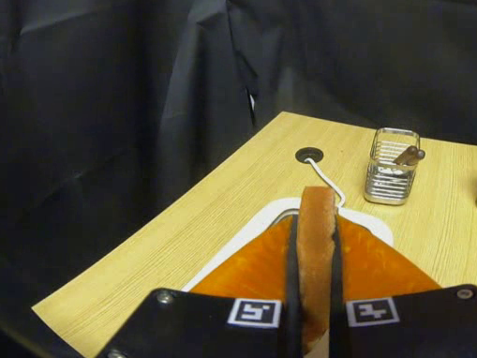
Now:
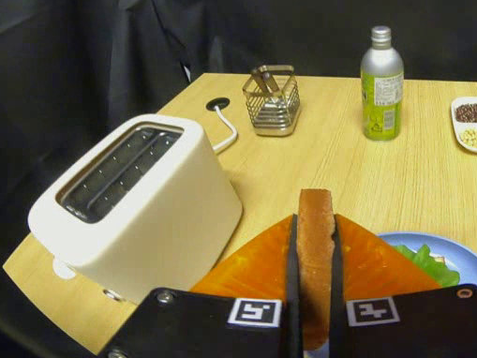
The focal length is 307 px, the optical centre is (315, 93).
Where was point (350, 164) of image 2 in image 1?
[470, 238]
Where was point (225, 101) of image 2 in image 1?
[317, 153]
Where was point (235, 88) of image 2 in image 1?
[330, 140]
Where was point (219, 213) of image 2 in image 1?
hidden
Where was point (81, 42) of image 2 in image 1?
[141, 53]
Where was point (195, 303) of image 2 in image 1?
on the gripper
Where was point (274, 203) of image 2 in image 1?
hidden
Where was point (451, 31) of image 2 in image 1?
out of view
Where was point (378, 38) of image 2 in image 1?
out of view
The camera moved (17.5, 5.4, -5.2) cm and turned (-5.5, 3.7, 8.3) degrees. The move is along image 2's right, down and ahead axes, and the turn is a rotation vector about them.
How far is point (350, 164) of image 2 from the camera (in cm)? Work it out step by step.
In image 1: (470, 238)
Lens distortion: too large to triangulate
Estimated depth ≈ 43.1 cm
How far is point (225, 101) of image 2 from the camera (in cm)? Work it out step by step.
In image 1: (317, 153)
Lens distortion: too large to triangulate
Estimated depth ≈ 62.6 cm
